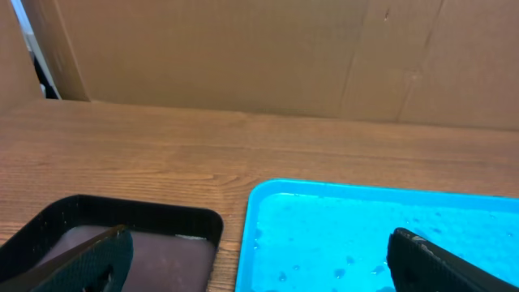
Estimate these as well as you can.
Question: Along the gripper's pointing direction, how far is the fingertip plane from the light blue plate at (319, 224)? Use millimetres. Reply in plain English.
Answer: About 179 mm along the axis.

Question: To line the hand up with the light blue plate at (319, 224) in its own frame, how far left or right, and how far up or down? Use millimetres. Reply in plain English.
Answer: It's 74 mm right and 156 mm down.

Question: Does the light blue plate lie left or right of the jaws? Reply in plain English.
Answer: Going by the photo, right.

